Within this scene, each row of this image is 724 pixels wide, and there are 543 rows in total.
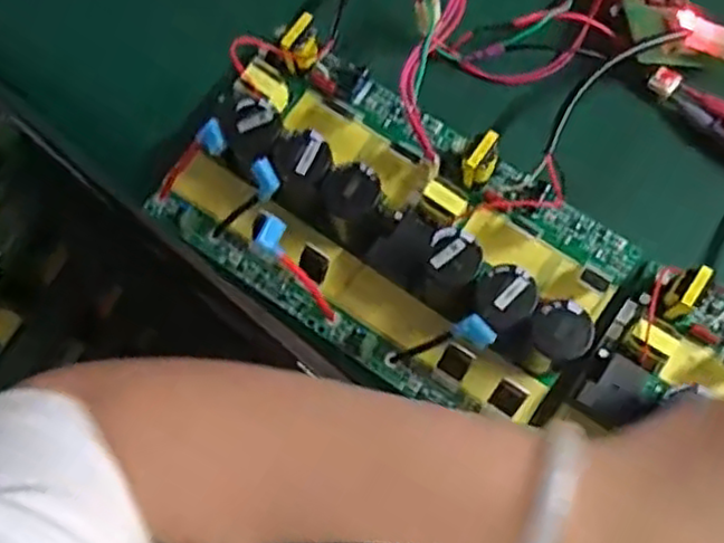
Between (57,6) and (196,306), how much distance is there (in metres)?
0.404

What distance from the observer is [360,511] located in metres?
0.292

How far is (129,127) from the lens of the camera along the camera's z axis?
0.563 m

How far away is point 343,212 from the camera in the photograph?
375mm

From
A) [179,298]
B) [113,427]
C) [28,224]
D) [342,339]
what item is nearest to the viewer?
[113,427]

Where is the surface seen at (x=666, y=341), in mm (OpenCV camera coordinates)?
(152, 35, 367)

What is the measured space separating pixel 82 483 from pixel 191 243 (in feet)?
0.586

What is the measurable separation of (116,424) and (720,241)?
323 millimetres

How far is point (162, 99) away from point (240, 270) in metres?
0.216

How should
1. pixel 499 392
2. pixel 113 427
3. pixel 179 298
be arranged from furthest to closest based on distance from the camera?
pixel 179 298, pixel 499 392, pixel 113 427

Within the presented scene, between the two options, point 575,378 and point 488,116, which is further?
point 488,116

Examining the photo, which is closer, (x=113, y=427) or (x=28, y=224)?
(x=113, y=427)

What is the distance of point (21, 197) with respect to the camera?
0.538 metres

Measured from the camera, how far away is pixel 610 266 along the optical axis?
0.404 meters

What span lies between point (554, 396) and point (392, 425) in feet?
0.430

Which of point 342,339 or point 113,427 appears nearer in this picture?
point 113,427

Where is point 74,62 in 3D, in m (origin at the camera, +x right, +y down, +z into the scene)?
(-0.193, -0.139, 0.519)

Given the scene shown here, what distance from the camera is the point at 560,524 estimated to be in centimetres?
24.4

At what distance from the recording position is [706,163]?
1.378 feet

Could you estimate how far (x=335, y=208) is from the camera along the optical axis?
14.78 inches

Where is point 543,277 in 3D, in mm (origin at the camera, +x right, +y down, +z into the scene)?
(99, 4, 406)

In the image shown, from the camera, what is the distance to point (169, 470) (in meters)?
0.299

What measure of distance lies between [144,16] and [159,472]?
36.5 centimetres
